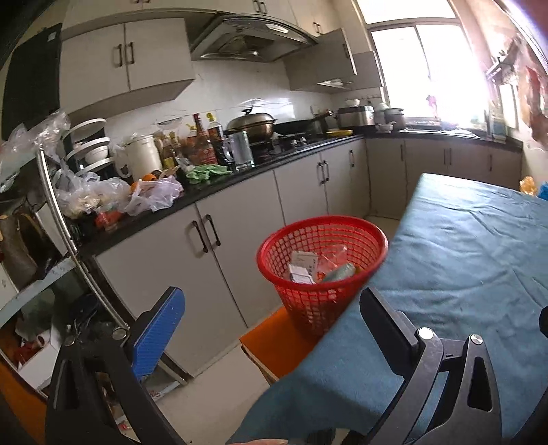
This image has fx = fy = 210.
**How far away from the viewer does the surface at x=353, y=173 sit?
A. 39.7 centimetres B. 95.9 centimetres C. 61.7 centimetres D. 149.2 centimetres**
D

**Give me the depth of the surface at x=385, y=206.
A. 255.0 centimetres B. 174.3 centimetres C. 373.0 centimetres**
B

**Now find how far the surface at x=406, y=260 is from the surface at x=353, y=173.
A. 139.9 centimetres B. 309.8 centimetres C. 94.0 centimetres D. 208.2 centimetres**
A

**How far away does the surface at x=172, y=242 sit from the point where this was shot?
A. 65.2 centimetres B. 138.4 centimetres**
A

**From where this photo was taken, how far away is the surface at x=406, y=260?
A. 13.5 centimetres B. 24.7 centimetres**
B

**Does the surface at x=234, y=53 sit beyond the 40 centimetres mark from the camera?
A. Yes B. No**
A

